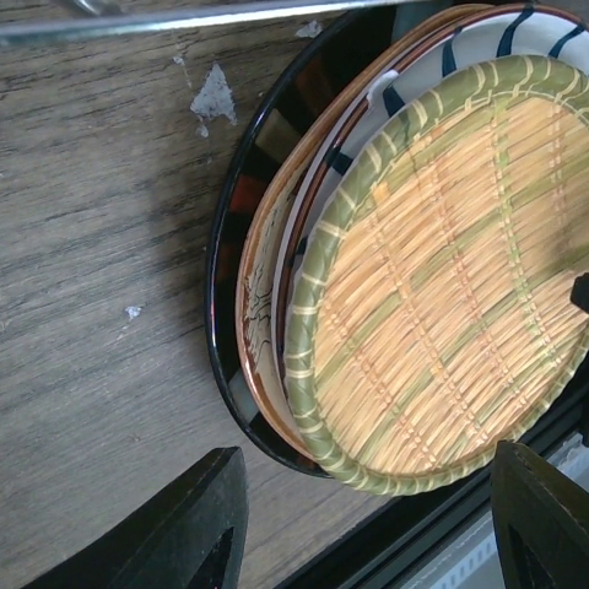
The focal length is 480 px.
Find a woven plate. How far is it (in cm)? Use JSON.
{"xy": [437, 334], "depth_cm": 19.8}
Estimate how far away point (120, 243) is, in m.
0.157
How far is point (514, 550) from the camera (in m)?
0.082
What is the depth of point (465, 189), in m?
0.171
